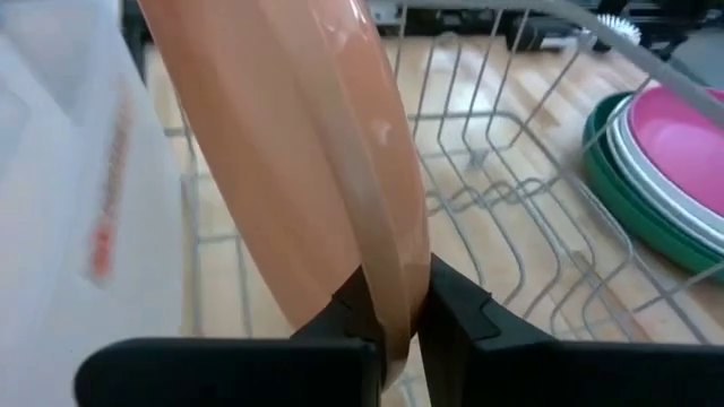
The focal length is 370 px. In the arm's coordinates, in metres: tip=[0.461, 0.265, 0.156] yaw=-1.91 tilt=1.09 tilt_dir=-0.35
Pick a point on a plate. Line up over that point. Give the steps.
Plate: at (293, 147)
Where the gripper would land: (399, 270)
Offset right in the image ~ -0.038 m
Offset up in the image ~ 0.052 m
Image right, in the arm's axes = (cos(yaw), sin(yaw)) = (cos(-1.91), sin(-1.91)) = (-0.333, -0.943)
Image up, in the arm's axes = (-sin(yaw), cos(yaw)) = (0.943, -0.333)
Move = offset right * image right + offset up * image up = -0.038 * (-0.333, -0.943) + 0.052 * (0.943, -0.333) = (0.062, 0.019) m
New position = tip + move = (0.461, 0.265) + (0.062, 0.019) = (0.523, 0.284) m
Distance to move = sqrt(0.062**2 + 0.019**2) = 0.065 m
Lined up to begin with (within 0.02 m)? 0.065 >= 0.02, so no
